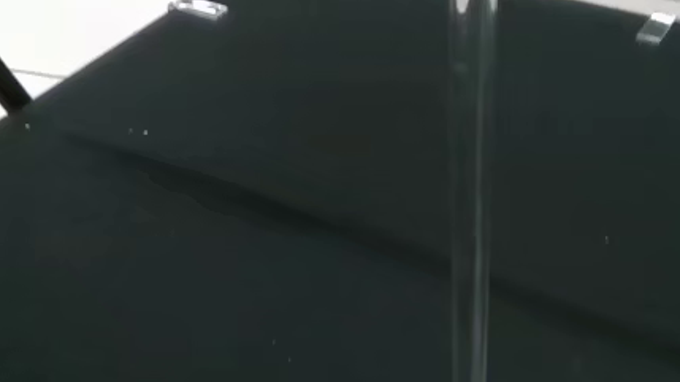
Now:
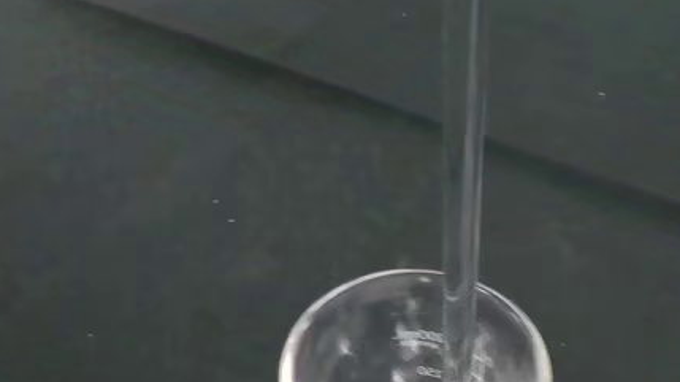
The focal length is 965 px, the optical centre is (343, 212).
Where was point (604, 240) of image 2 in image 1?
[619, 375]
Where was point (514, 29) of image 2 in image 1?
[523, 178]
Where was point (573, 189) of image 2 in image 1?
[587, 328]
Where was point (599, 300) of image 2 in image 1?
out of view
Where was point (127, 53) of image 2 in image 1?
[182, 202]
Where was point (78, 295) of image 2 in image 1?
out of view
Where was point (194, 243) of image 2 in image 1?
out of view
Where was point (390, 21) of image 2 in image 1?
[414, 170]
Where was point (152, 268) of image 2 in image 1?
out of view
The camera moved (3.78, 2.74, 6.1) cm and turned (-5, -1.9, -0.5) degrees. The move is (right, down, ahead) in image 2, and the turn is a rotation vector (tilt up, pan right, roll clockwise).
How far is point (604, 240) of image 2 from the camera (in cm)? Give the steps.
In image 1: (619, 375)
Lens distortion: small
Corrected for the turn = (619, 375) rotated by (5, 1.9, 0.5) degrees = (650, 293)
Disparity in y = 293 − 240 = 53 px
Pixels from centre = 293 − 212 = 81 px
Depth = (focal length × move down − pixels from centre × move ahead) ÷ disparity = (965 × 2.74 − 81 × 6.1) ÷ 53 = (2644.1 − 494.1) ÷ 53 = 2150 ÷ 53 = 40.6 cm
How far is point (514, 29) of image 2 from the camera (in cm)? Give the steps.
In image 1: (523, 178)
Lens distortion: small
Corrected for the turn = (523, 178) rotated by (5, 1.9, 0.5) degrees = (558, 94)
Disparity in y = 94 − 29 = 65 px
Pixels from centre = 94 − 212 = -118 px
Depth = (focal length × move down − pixels from centre × move ahead) ÷ disparity = (965 × 2.74 − (-118) × 6.1) ÷ 65 = (2644.1 − (-719.8)) ÷ 65 = 3363.9 ÷ 65 = 51.8 cm
